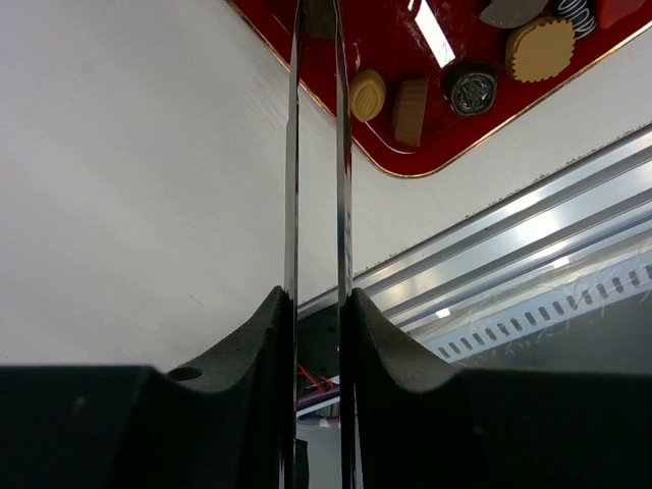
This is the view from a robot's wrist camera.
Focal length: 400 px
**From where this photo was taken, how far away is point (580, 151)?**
9.4 inches

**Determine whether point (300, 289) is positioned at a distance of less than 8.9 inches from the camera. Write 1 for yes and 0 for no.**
0

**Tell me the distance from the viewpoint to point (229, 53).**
8.7 inches

